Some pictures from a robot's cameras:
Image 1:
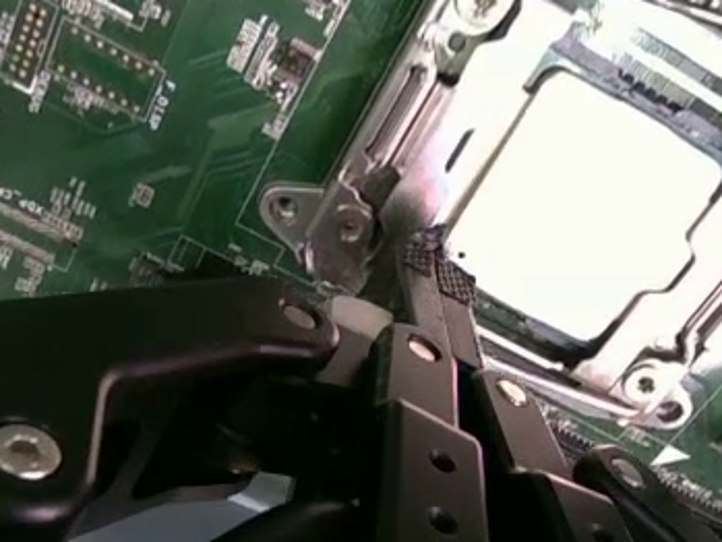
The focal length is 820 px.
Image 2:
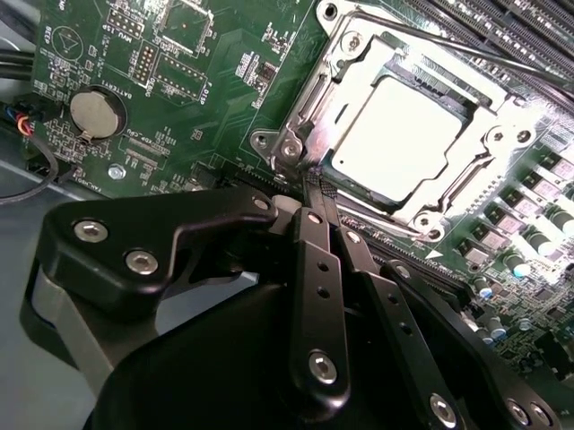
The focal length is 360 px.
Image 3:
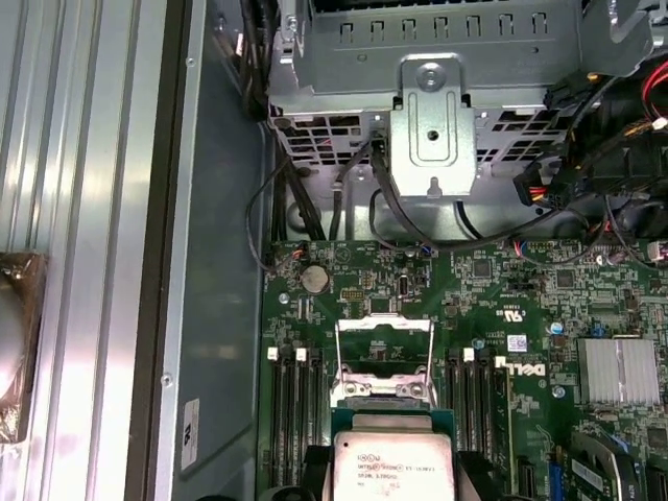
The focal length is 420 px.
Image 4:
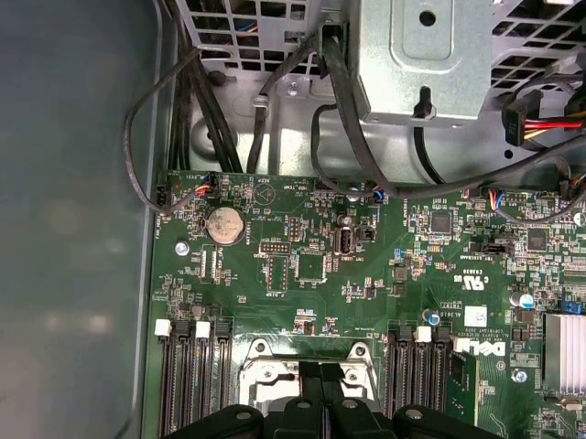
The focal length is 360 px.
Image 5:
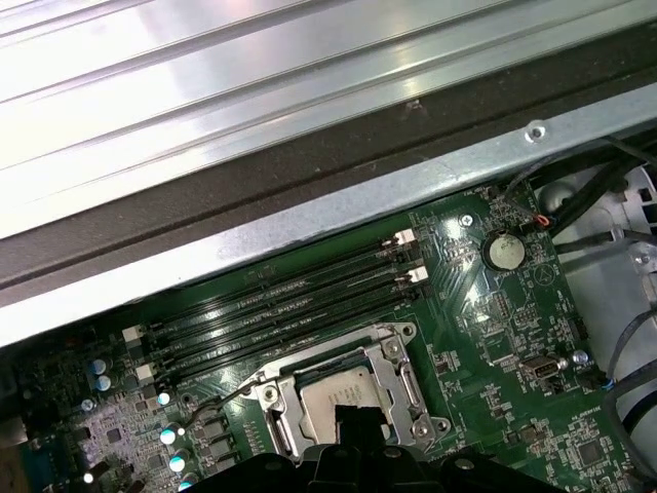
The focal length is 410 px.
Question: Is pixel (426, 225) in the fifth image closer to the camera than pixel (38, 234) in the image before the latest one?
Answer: no

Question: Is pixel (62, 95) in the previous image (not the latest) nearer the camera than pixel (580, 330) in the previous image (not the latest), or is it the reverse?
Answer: pixel (62, 95) in the previous image (not the latest)

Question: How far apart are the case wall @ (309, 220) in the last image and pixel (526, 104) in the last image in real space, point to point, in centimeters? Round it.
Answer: 5 cm

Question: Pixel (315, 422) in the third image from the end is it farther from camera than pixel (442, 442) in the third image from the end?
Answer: yes

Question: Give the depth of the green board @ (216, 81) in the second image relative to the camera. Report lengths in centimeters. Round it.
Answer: 14 cm

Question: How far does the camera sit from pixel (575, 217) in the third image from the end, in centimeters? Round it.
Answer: 30 cm

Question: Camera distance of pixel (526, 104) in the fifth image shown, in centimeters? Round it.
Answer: 8 cm

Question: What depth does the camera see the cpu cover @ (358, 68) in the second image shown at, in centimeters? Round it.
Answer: 13 cm

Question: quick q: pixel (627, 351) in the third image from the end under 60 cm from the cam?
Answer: yes

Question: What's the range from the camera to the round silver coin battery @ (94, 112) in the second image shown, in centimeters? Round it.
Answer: 15 cm

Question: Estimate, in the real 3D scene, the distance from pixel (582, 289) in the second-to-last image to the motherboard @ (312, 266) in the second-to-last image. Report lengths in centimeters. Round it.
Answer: 16 cm

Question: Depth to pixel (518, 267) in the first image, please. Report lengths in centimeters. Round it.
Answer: 16 cm

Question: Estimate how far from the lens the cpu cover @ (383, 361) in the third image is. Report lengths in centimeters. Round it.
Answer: 29 cm

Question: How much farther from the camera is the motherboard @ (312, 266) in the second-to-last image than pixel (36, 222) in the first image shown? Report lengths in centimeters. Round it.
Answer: 4 cm

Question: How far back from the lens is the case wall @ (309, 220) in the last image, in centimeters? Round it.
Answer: 8 cm

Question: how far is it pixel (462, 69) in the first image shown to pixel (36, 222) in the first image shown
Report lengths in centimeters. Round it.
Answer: 9 cm

